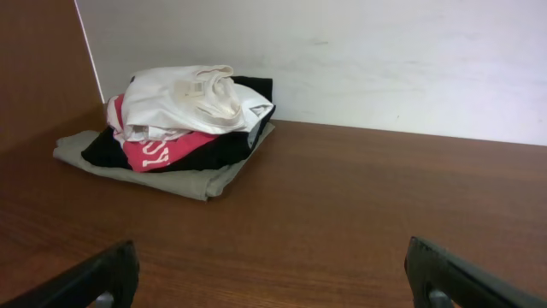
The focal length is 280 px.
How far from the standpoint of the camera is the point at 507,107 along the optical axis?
1.790 ft

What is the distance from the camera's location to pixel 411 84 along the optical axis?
55.8cm

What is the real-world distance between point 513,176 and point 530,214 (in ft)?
0.34

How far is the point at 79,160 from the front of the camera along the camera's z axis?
0.43 meters

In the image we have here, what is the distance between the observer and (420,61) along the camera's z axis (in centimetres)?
53.5

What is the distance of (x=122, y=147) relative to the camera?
40.9 centimetres

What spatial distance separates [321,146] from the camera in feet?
1.76

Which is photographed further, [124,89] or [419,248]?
[124,89]

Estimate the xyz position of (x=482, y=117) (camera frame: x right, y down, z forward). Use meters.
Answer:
(0.426, -0.076, 0.564)

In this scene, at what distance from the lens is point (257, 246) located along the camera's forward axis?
1.046 feet

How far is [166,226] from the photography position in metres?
0.34

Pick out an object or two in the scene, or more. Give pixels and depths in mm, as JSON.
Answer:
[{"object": "white wall", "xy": [359, 60], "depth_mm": 555}]

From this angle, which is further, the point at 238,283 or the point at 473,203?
the point at 473,203

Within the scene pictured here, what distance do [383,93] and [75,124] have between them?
0.67m

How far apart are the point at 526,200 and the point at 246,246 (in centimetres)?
41.8

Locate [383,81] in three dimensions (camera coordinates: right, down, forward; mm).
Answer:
(222, -149, 565)

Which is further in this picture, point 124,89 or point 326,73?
point 124,89

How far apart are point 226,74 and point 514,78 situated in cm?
53.8
